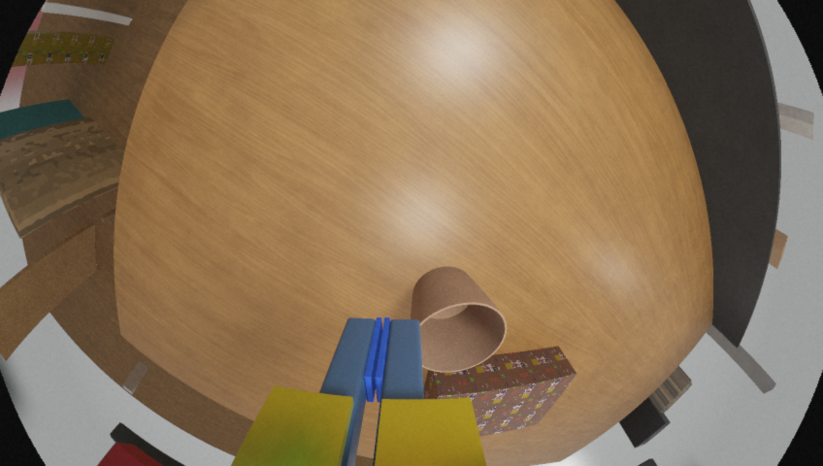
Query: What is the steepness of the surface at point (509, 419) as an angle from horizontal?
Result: Approx. 0 deg.
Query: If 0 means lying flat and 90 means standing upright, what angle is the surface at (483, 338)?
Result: Approx. 83 deg.
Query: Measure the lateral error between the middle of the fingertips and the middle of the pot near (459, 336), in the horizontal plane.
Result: Approx. 14 cm.
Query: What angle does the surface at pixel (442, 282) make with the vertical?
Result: Approx. 8 deg.
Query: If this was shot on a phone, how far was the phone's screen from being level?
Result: Approx. 24 deg.
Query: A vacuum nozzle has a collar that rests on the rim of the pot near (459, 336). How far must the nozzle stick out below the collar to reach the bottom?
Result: Approx. 8 cm.
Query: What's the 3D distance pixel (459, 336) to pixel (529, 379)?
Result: Approx. 16 cm.
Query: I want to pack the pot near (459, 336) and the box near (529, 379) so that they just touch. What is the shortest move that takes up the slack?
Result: Approx. 7 cm.
